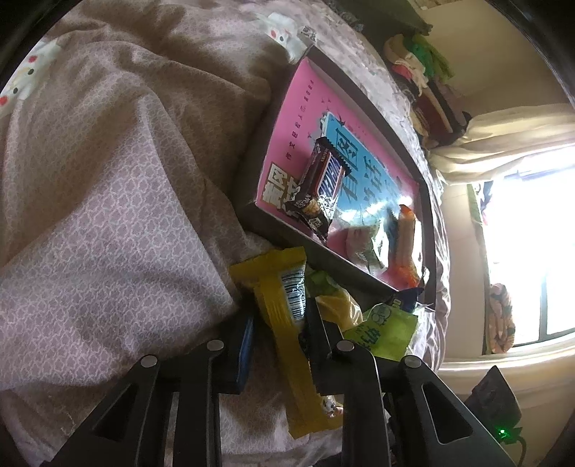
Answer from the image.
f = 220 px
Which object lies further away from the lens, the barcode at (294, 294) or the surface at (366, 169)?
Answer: The surface at (366, 169)
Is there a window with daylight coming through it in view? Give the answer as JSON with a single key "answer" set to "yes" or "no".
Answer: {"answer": "yes"}
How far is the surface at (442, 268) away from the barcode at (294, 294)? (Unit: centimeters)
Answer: Approx. 40.0 centimetres
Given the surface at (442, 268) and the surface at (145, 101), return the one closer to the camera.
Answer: The surface at (145, 101)
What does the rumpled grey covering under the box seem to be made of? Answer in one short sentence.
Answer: It seems to be made of soft fabric.
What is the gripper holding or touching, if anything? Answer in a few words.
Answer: A long yellow wrapped bar
